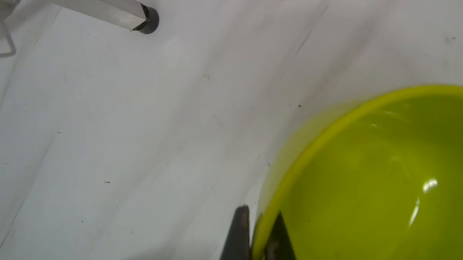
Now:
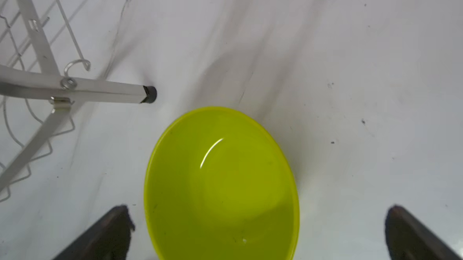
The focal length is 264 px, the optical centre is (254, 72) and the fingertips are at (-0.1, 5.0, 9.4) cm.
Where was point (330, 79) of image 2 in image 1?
[448, 33]
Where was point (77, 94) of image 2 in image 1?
out of view
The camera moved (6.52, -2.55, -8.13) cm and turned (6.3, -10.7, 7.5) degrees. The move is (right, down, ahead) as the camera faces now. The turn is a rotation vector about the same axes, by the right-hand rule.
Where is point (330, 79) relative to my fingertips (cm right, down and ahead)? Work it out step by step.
In image 1: (448, 33)
Lens distortion: small
With the camera's turn undone = (448, 33) rotated by (-6.3, 10.7, -7.5) degrees = (526, 26)
Parallax in x = 526 - 330 = 196 px
Pixels from centre = 526 - 254 = 272 px
Depth = (focal length * move right - pixels from centre * move ahead) / parallax = (264 * 6.52 - 272 * (-8.13)) / 196 = (1721.28 - (-2211.36)) / 196 = 3932.64 / 196 = 20.1 cm
Right of the camera = (x - centre x) * depth / focal length = (330 - 254) * 20.1 / 264 = 5.8 cm
Down from the camera = (y - centre y) * depth / focal length = (79 - 72) * 20.1 / 264 = 0.5 cm
From the fingertips = (right, down, depth) - fingertips = (5.8, 0.5, 20.1) - (-0.1, 5.0, 9.4) = (5.9, -4.5, 10.7) cm
Is that point where the fingertips would close? no
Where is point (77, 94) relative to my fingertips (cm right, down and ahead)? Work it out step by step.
In image 1: out of view, so can't triangulate
Estimated depth ≈ 19.3 cm
Right of the camera = (x - centre x) * depth / focal length = (77 - 254) * 19.3 / 264 = -12.9 cm
Down from the camera = (y - centre y) * depth / focal length = (94 - 72) * 19.3 / 264 = 1.6 cm
From the fingertips = (right, down, depth) - fingertips = (-12.9, 1.6, 19.3) - (-0.1, 5.0, 9.4) = (-12.8, -3.4, 9.9) cm
Is that point where the fingertips would close? no
